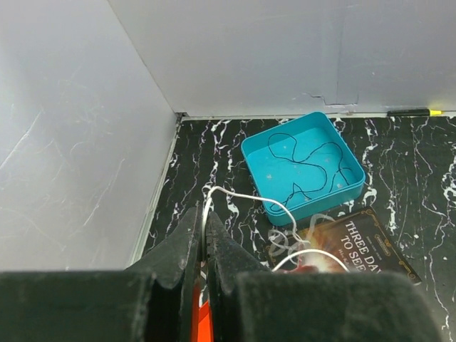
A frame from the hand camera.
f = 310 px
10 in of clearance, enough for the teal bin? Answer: yes
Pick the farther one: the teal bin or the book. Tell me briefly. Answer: Looks like the teal bin.
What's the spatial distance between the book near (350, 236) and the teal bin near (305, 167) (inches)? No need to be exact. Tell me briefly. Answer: Close to 6 in.
